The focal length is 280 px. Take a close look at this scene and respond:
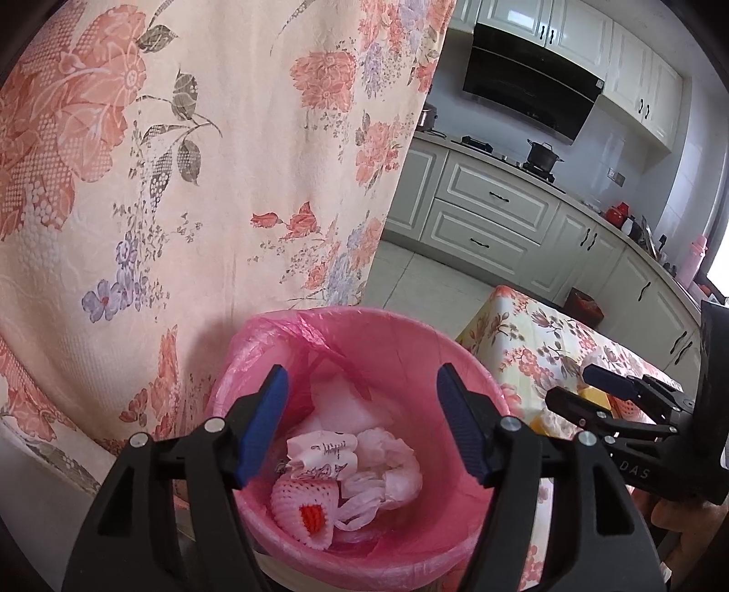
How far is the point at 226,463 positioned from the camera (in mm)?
62

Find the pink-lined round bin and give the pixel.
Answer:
(455, 359)

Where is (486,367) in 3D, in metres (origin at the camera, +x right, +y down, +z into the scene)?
(0.187, 0.101, 0.386)

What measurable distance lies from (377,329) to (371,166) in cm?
28.3

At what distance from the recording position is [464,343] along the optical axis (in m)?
0.615

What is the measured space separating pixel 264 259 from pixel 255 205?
6.3 cm

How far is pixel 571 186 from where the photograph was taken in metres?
1.556

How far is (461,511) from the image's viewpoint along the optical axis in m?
0.180

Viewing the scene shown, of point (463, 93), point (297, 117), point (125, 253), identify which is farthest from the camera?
point (463, 93)

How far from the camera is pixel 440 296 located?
153.9 cm

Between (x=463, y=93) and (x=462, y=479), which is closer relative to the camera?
(x=462, y=479)

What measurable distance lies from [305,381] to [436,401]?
0.496 feet

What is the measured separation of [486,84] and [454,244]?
3.937ft

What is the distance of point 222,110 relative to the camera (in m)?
0.138

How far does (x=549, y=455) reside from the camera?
0.202 ft

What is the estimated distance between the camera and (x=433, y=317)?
139.4 cm

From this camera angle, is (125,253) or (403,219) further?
(403,219)

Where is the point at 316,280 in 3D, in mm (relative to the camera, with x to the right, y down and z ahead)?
(-62, -26, 372)
